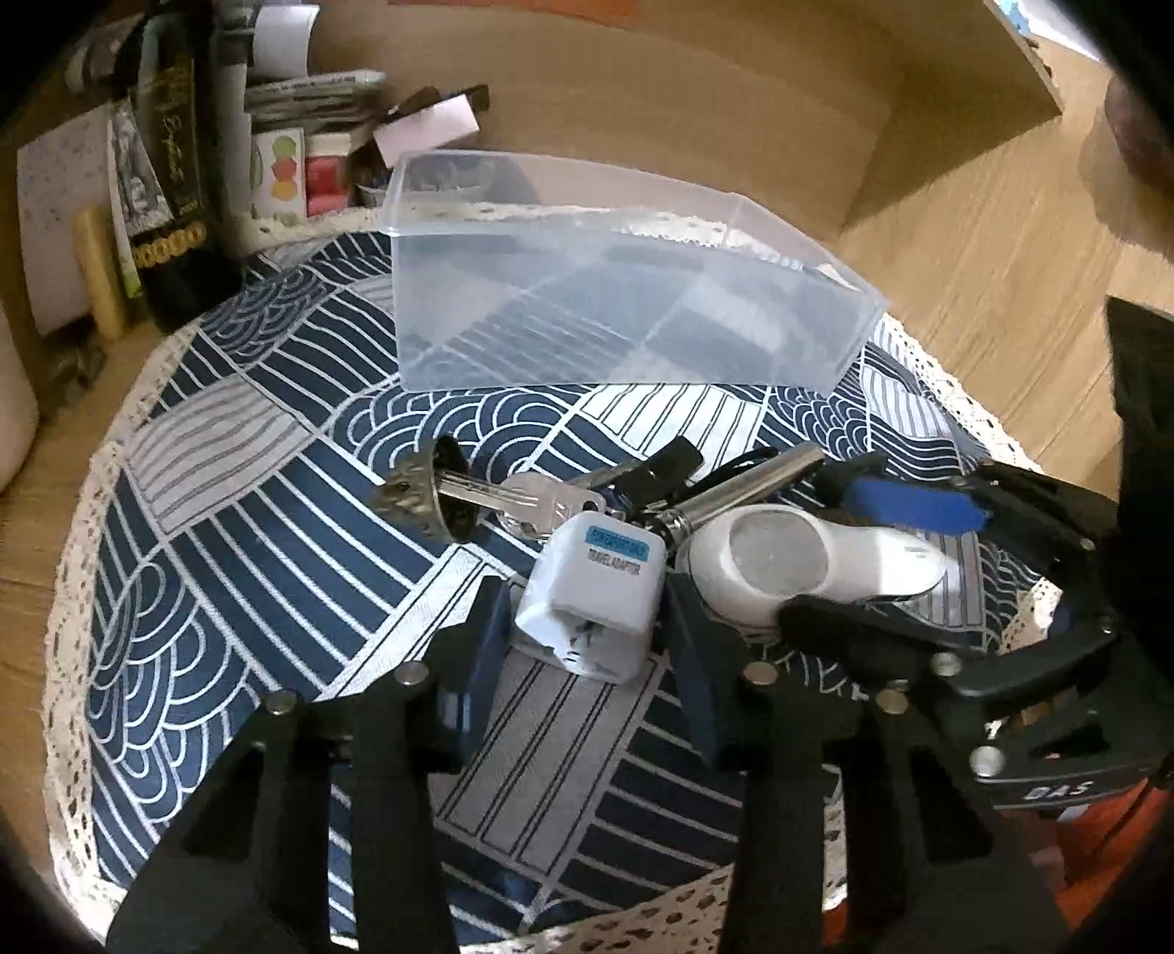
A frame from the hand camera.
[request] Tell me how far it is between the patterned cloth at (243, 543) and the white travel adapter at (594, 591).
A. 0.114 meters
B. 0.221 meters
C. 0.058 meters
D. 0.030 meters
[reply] A. 0.114 meters
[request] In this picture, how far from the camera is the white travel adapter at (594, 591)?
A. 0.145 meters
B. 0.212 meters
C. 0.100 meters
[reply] C. 0.100 meters
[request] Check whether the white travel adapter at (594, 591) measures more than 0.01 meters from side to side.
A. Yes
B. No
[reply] A. Yes
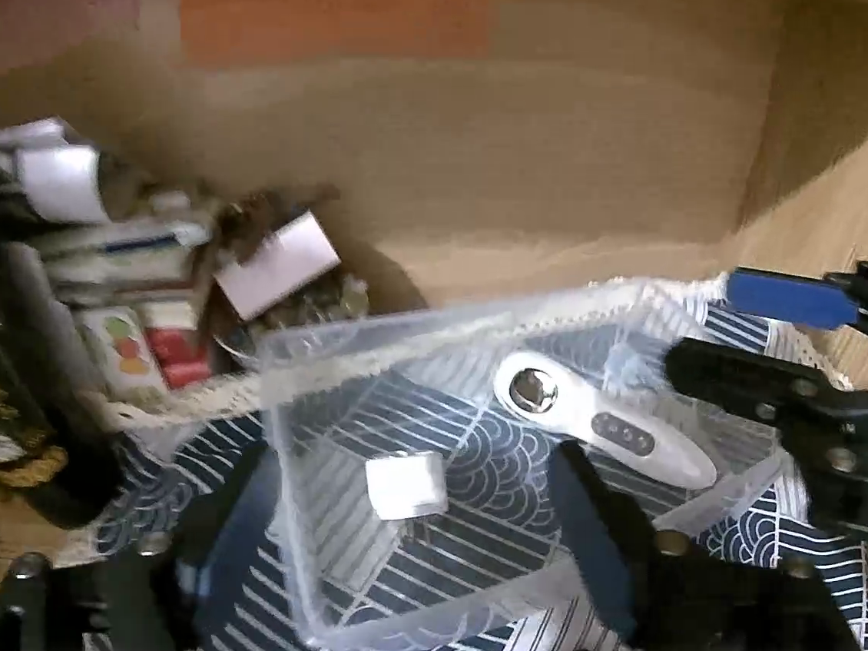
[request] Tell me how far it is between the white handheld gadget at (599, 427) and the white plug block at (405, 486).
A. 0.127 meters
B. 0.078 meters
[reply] A. 0.127 meters
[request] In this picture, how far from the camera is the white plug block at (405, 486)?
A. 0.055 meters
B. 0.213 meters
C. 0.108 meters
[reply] B. 0.213 meters
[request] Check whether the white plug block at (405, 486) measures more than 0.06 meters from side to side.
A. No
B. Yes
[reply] A. No
